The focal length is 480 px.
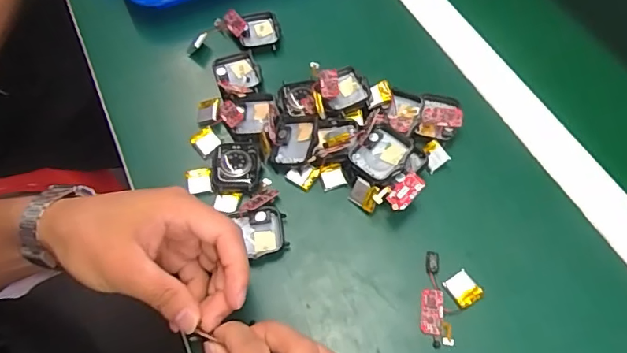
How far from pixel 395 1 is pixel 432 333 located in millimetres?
322

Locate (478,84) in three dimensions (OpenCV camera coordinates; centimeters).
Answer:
(14.4, -8.0, 42.2)

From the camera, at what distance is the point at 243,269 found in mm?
278

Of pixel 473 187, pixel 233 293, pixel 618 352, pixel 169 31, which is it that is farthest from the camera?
pixel 169 31

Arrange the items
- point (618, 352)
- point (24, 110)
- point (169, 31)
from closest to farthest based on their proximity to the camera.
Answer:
1. point (618, 352)
2. point (169, 31)
3. point (24, 110)

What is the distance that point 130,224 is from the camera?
0.923 ft

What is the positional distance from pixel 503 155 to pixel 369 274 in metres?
0.15

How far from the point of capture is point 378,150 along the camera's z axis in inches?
14.40

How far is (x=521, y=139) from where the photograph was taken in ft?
1.30

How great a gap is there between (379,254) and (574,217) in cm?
14.9

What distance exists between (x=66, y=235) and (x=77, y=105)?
0.42 meters

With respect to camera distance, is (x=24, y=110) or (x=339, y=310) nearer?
(x=339, y=310)

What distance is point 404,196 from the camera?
341mm

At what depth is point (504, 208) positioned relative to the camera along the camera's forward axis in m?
0.36

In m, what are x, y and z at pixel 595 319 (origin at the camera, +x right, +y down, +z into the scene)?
(0.187, 0.095, 0.321)

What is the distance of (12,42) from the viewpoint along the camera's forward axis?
58.7 cm

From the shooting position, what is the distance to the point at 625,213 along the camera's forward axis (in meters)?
0.36

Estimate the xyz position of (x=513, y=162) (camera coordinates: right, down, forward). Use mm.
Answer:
(159, -11, 382)

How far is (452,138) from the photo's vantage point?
38.7 centimetres

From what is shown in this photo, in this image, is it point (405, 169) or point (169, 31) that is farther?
point (169, 31)

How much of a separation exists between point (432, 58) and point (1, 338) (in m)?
0.46

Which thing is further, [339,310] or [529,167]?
[529,167]

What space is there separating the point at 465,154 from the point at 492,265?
0.298 ft
